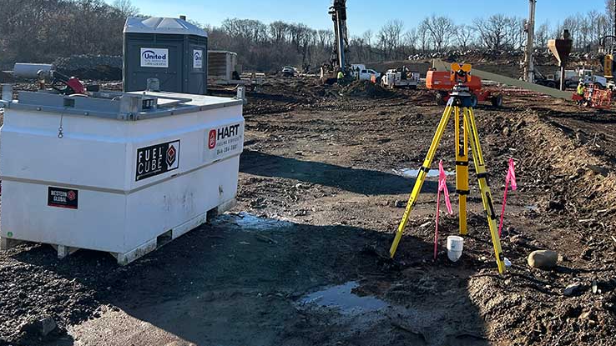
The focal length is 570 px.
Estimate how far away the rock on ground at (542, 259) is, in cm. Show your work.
Opposite edges: (527, 259), (558, 259)
Actual span ≈ 31.7 cm
Apparent span = 558 - 527 = 31 px
Distance from the camera = focal length * actual span / apparent span = 570 * 31.7 / 31 = 582.9 cm
